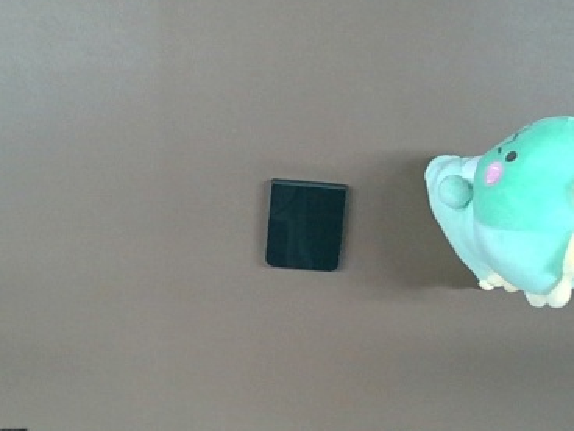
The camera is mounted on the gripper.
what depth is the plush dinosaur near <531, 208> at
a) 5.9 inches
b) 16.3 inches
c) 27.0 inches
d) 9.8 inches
b)
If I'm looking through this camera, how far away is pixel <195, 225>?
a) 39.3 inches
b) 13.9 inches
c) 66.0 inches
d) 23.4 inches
d)
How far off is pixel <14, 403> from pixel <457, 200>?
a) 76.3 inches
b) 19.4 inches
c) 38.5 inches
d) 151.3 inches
b)
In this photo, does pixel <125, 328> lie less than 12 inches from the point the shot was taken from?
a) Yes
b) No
b)
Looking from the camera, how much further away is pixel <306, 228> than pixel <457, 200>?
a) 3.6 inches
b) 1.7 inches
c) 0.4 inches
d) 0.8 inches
a)
